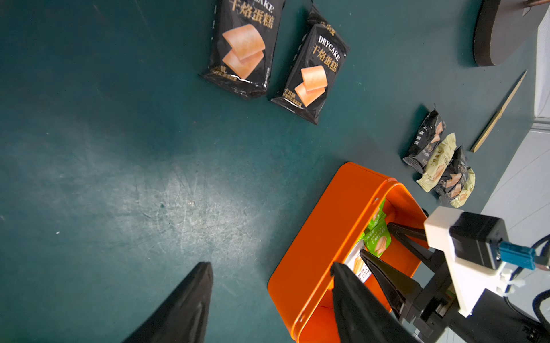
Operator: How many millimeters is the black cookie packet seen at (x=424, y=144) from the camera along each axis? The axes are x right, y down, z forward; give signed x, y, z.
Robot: (216, -29, 273)
